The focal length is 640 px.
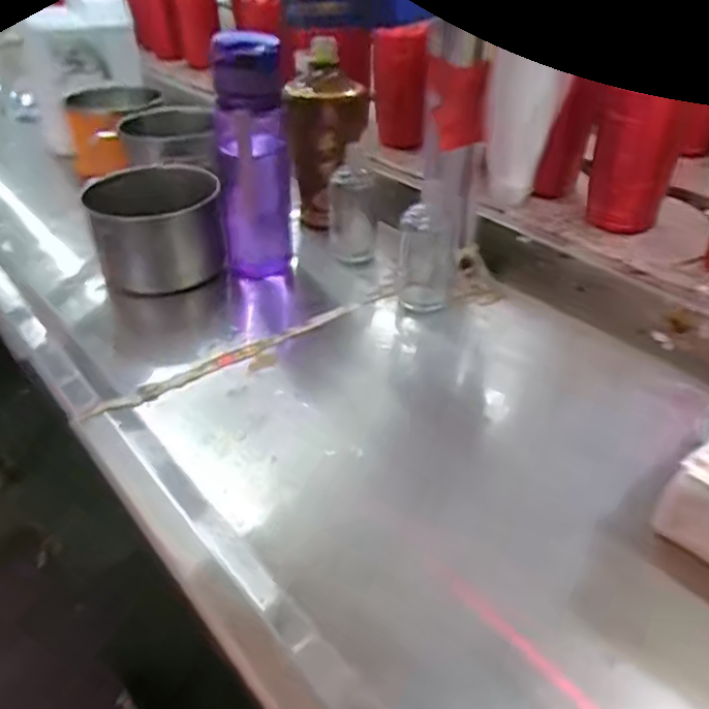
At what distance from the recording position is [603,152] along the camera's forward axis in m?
0.67

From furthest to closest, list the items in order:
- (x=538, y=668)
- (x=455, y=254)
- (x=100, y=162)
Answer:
(x=100, y=162) → (x=455, y=254) → (x=538, y=668)

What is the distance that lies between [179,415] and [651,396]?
0.45 m

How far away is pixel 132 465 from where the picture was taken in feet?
1.44

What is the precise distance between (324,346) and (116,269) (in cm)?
21.3

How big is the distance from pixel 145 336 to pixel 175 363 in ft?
0.13

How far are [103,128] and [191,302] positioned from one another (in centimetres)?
32.9

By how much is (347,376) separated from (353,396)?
0.02m

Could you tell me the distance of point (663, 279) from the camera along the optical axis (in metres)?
0.59

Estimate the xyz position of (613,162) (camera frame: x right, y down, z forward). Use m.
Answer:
(0.268, -0.199, 0.663)

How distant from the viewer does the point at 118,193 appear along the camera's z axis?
644 millimetres

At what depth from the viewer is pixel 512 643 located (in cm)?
33.5

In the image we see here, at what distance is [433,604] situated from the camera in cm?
32.8

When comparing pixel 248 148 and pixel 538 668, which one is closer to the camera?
pixel 538 668

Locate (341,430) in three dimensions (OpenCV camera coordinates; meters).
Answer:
(-0.013, 0.075, 0.632)

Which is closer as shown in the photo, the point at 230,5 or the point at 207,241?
the point at 207,241

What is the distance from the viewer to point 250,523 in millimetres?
415

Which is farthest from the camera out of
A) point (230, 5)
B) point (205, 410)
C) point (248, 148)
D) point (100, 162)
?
point (230, 5)

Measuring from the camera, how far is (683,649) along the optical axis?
0.34 meters

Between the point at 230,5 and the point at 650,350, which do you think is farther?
the point at 230,5

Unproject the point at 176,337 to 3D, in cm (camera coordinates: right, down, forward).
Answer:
(-18.4, -1.8, 66.1)

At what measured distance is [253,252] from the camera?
631mm

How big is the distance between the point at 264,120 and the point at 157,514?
36.7cm
